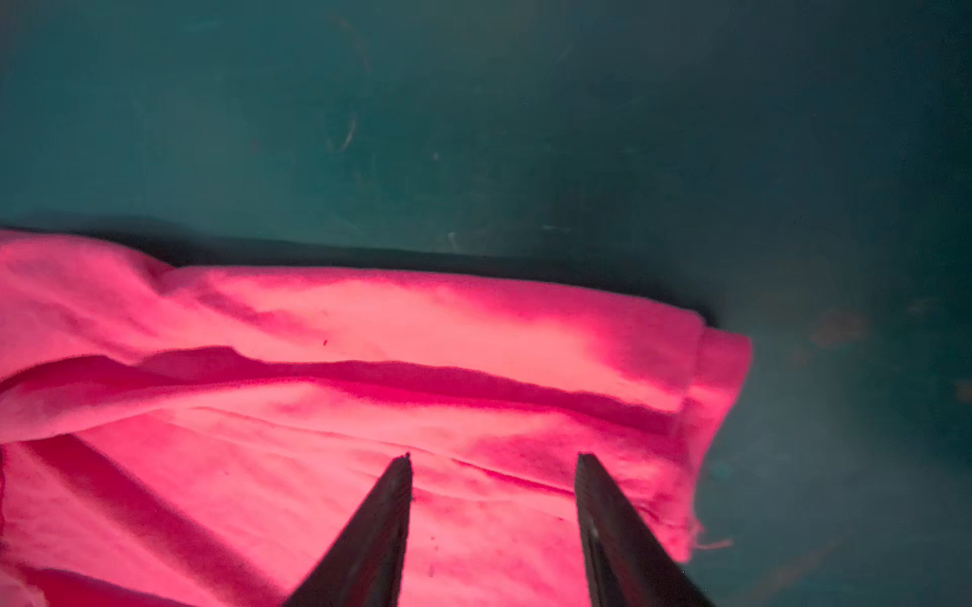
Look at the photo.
Prompt: Please find the distance between the cloth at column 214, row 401 and the gripper's fingertips.
Response: Approximately 12.6 cm.

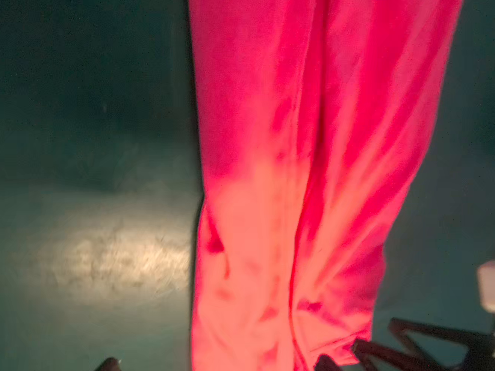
Prompt: Please find the distance between the pink-red fabric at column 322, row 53 and the gripper's fingertips.
Response: Approximately 17.7 cm.

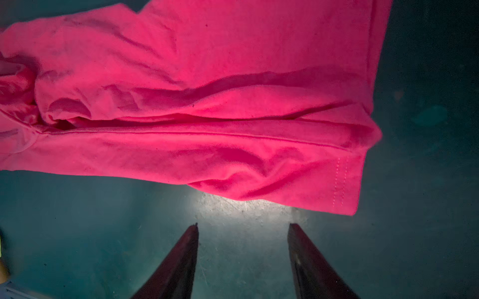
Prompt: Please find the distance between the cloth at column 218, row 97 and the gripper's fingertips.
Response: Approximately 11.1 cm.

